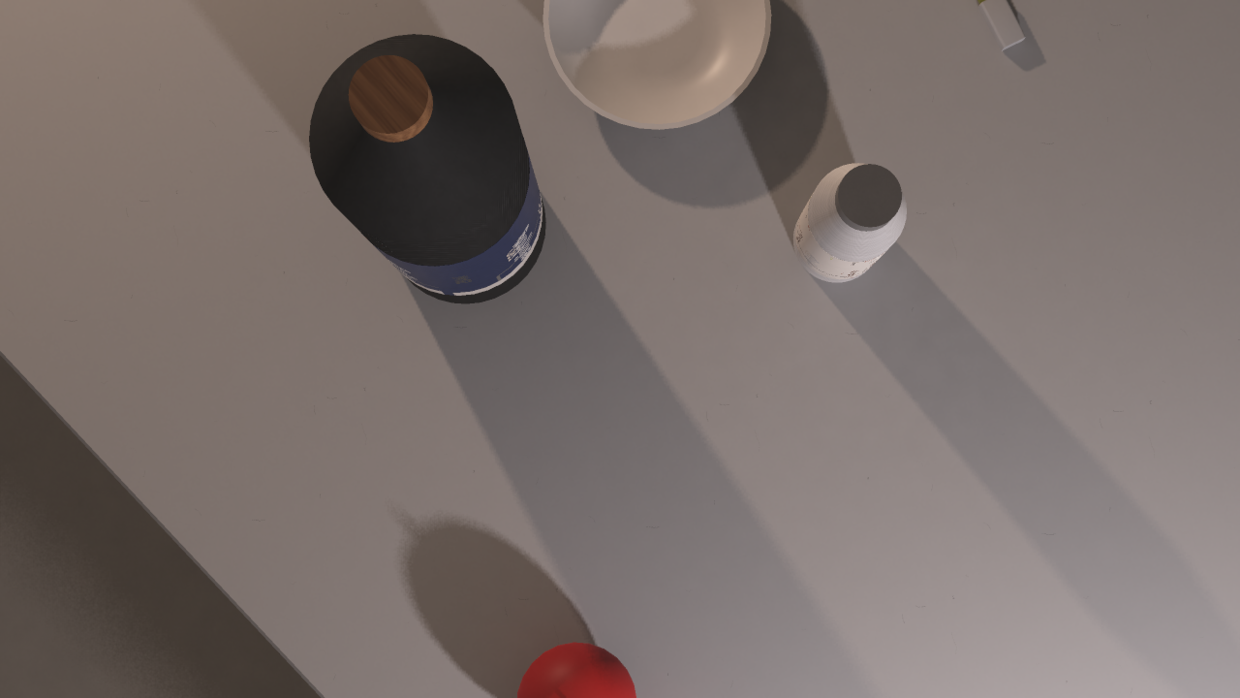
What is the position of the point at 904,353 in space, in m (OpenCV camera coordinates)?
(0.154, 0.002, 0.976)

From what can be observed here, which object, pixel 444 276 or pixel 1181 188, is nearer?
pixel 444 276

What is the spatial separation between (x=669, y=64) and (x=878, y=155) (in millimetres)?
125

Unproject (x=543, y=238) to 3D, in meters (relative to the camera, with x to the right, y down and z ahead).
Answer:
(-0.041, -0.060, 0.979)

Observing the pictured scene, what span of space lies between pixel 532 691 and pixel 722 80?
34.1 centimetres

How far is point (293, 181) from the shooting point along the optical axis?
987 millimetres

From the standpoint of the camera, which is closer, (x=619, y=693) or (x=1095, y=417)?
(x=619, y=693)

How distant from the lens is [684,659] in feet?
3.158

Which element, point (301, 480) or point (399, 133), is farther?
point (301, 480)

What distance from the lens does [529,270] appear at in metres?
0.978

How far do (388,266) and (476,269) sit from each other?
0.444 feet

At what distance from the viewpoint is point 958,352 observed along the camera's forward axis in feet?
3.201

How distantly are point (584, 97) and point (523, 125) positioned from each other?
0.044m

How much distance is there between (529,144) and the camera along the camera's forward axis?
3.240 ft

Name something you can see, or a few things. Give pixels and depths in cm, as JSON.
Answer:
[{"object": "bottle", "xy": [850, 222], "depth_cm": 84.6}]

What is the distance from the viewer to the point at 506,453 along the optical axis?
97.3 cm

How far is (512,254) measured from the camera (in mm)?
888

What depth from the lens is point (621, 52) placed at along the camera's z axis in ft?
3.240
